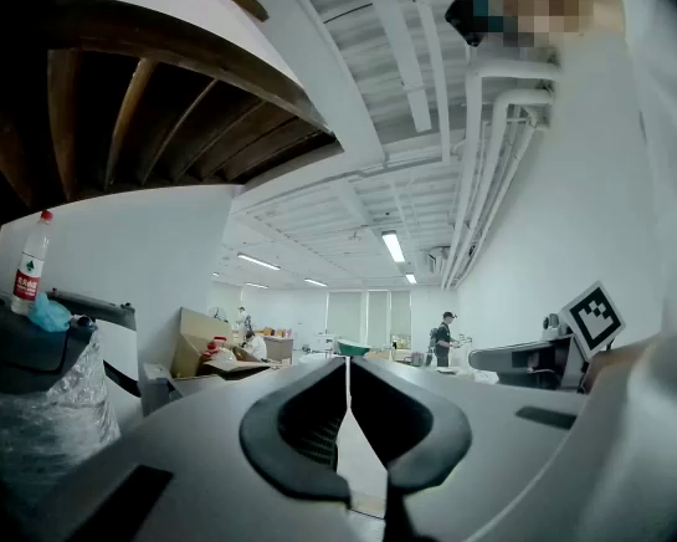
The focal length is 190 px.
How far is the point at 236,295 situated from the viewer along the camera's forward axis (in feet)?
17.90

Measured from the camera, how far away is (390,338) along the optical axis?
208.77 inches

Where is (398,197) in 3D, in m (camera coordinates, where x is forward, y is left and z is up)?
(1.750, -0.592, 0.740)

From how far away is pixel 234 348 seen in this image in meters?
1.57

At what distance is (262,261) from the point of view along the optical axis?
406.2 cm

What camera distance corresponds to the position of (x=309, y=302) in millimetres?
5991

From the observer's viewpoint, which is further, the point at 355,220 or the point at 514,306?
the point at 355,220

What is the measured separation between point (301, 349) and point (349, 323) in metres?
1.85

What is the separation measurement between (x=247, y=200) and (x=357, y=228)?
1.39m

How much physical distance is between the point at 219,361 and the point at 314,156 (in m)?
1.62

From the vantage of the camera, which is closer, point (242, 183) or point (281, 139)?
point (281, 139)

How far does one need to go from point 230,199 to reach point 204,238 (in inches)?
20.23

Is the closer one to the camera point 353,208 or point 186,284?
point 186,284

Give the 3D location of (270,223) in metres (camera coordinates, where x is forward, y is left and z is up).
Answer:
(2.939, 1.120, 0.781)

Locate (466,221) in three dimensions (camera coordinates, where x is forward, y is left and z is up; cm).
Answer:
(193.6, -152.3, 58.6)

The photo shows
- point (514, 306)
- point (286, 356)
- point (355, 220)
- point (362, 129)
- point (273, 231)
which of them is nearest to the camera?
point (362, 129)

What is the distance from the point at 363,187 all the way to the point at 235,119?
1490mm

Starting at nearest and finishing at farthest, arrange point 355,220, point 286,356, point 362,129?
point 362,129, point 355,220, point 286,356

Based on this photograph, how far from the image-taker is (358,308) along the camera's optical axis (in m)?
5.60

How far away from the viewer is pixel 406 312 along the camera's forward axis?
5279mm

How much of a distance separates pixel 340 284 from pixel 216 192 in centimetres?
421.9

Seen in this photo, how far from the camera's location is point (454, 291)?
4820 mm

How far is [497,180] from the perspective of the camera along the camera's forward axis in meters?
1.34
